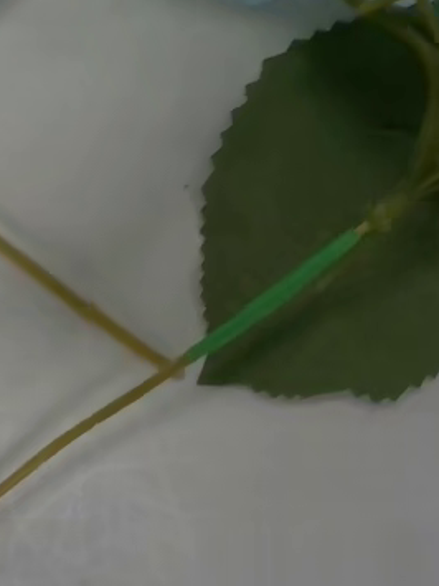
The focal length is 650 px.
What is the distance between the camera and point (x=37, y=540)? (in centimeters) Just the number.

17

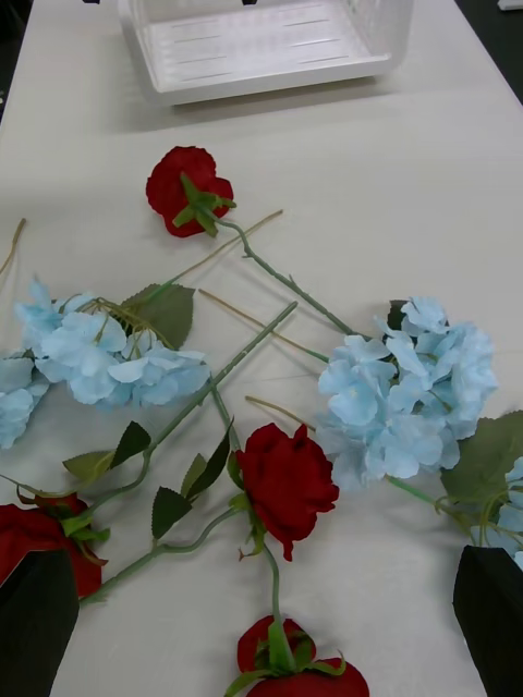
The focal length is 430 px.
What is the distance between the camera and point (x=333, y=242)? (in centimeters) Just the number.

48

